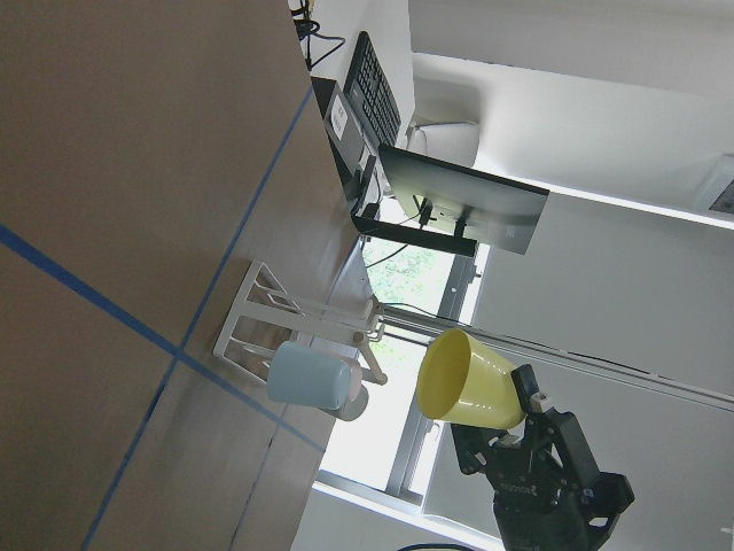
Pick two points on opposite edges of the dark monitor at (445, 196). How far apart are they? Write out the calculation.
Real size ≈ 31.5 cm
Edges: (388, 180), (537, 222)
Size in pixels = √((537 − 388)² + (222 − 180)²) = 155 px
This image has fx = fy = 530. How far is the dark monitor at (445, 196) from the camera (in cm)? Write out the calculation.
Distance from the camera = focal length × real size / size in pixels = 530 × 31.5 / 155 = 107.7 cm
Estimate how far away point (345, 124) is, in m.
0.990
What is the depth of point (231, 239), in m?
0.627
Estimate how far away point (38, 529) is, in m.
0.442
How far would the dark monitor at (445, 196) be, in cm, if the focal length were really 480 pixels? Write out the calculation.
Distance from the camera = focal length × real size / size in pixels = 480 × 31.5 / 155 = 97.5 cm
